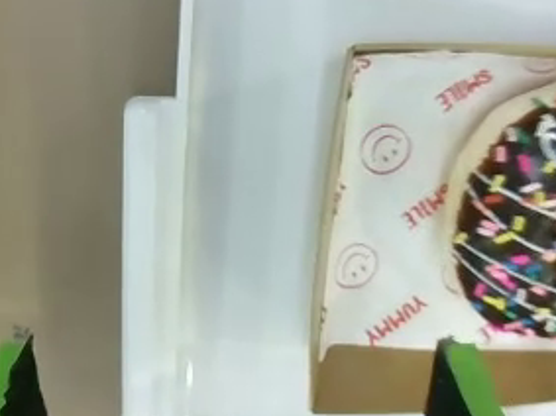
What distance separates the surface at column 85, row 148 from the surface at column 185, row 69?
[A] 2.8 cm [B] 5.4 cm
[B] 5.4 cm
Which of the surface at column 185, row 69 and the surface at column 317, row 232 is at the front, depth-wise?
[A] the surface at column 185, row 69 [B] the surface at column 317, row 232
[A] the surface at column 185, row 69
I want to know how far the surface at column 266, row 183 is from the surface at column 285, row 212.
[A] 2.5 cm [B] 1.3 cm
[B] 1.3 cm
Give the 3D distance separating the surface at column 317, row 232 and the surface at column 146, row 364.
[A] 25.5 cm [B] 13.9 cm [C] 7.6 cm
[C] 7.6 cm
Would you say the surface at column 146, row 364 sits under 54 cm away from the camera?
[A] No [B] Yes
[B] Yes
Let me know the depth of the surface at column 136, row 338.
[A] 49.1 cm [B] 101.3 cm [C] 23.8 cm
[C] 23.8 cm
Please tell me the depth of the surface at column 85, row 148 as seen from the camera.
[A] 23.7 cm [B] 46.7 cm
[A] 23.7 cm
